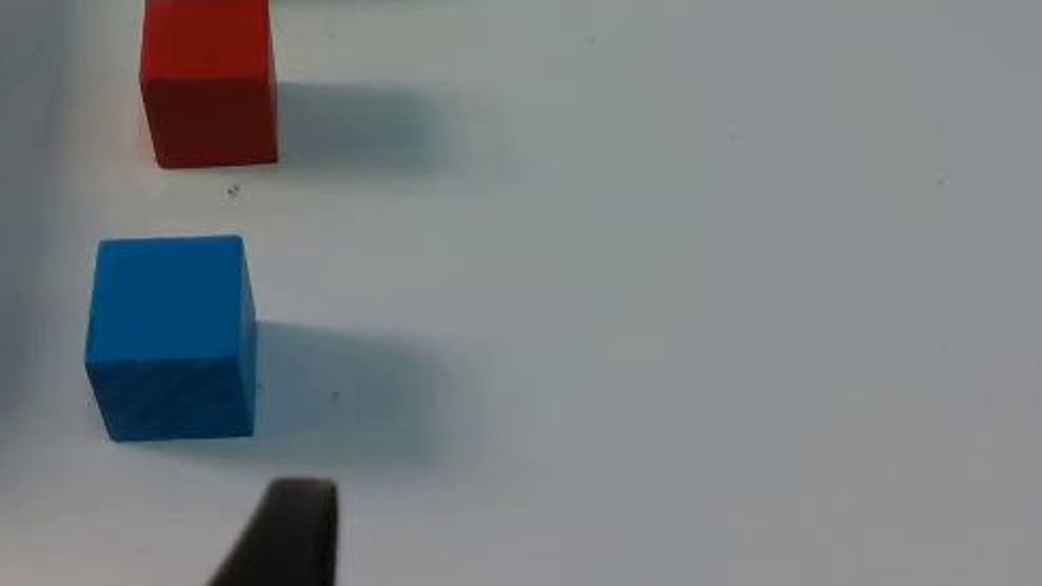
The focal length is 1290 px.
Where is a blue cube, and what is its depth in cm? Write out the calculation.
Location: (173, 335)
Opposite edges: (170, 239), (170, 440)
Apparent size = 440 - 239 = 201 px
Real size ≈ 6.9 cm
Depth = focal length × real size / apparent size = 1290 × 6.9 / 201 = 44.3 cm
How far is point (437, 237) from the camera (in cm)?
51.1
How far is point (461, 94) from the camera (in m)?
0.57
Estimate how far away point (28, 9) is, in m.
0.61
